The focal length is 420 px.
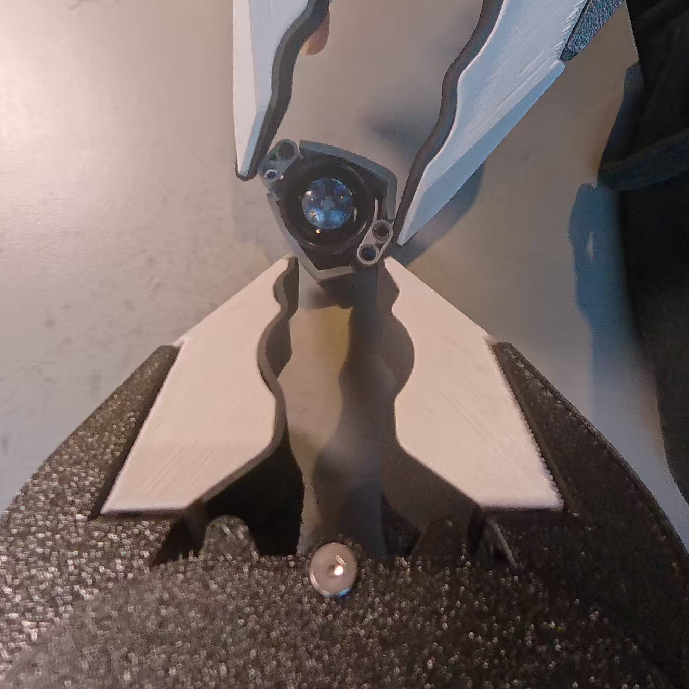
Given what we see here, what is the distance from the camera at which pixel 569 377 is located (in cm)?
16.6

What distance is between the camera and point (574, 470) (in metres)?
0.071

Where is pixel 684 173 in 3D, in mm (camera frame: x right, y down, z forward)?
(122, -62, 144)

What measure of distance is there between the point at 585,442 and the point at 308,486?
100mm

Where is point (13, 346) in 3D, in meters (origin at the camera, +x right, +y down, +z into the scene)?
(-0.118, 0.000, 0.150)

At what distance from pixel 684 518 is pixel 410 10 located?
0.241 m

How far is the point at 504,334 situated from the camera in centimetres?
16.6

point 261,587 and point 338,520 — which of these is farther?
point 338,520

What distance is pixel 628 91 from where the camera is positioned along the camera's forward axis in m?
0.184

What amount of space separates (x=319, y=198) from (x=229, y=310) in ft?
0.157

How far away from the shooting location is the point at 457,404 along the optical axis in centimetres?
8.2

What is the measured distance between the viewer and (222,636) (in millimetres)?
50

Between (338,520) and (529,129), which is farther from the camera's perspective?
(529,129)

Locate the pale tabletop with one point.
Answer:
(10,129)

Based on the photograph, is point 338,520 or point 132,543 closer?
point 132,543

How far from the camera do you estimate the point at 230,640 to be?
0.163ft

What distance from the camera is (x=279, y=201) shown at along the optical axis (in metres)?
0.129
